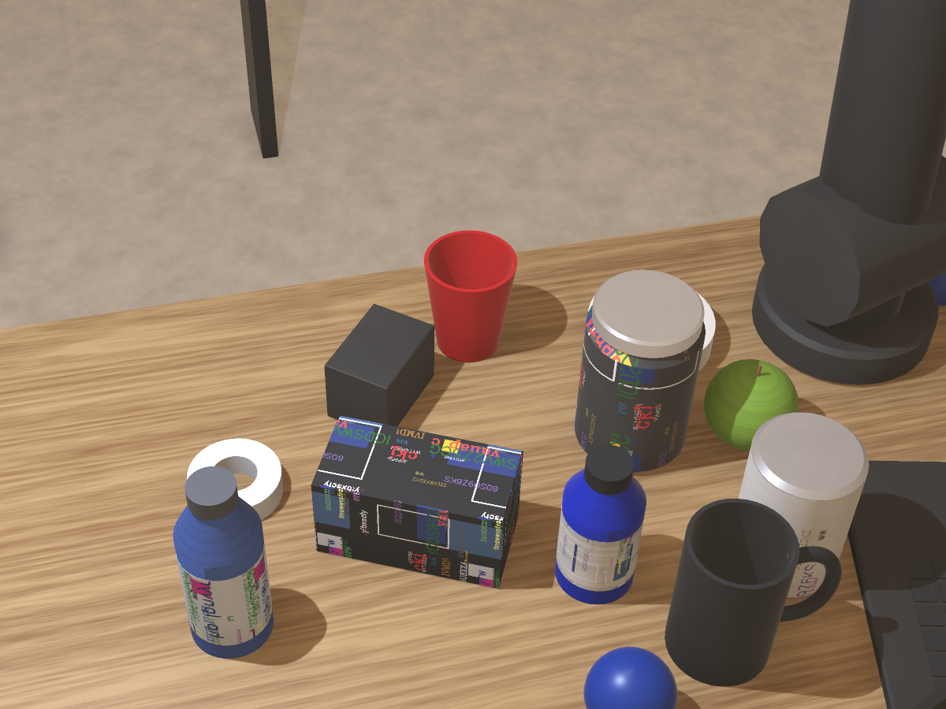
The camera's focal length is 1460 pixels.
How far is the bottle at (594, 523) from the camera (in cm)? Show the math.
True size ~ 5.1 cm
Edge pixels: (560, 519), (641, 529)
Size in pixels = sqrt((641 - 560)**2 + (529 - 519)**2) = 82 px
Depth = focal length * true size / size in pixels = 1460 * 5.1 / 82 = 90.8 cm
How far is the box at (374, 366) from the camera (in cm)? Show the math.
True size ~ 7.2 cm
Edge pixels: (342, 343), (418, 397)
Size in pixels = sqrt((418 - 342)**2 + (397 - 343)**2) = 93 px
Depth = focal length * true size / size in pixels = 1460 * 7.2 / 93 = 113.0 cm
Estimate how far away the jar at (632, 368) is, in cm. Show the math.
True size ~ 8.0 cm
Edge pixels: (582, 359), (696, 381)
Size in pixels = sqrt((696 - 582)**2 + (381 - 359)**2) = 116 px
Depth = focal length * true size / size in pixels = 1460 * 8.0 / 116 = 100.7 cm
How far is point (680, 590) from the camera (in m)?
0.90
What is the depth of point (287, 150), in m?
2.85
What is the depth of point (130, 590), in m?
0.97
